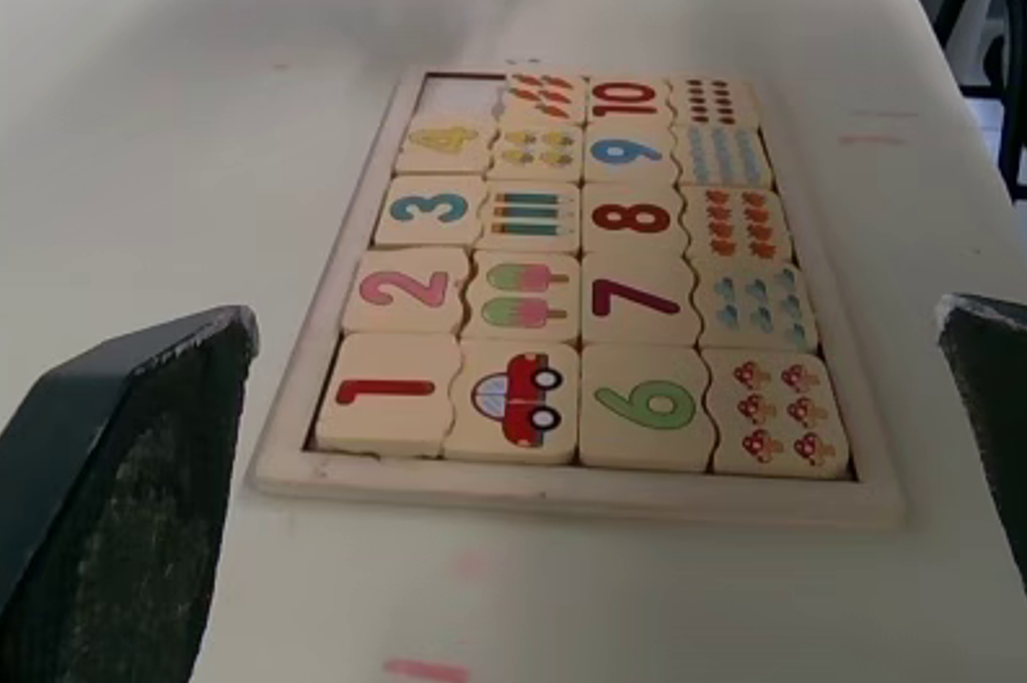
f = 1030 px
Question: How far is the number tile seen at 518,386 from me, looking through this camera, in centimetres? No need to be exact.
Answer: 22cm

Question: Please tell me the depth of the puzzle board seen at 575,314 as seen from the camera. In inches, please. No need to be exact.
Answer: 10in

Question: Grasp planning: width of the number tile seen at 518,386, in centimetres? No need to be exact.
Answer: 3cm

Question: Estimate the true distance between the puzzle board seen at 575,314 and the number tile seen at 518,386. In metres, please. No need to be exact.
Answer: 0.03m

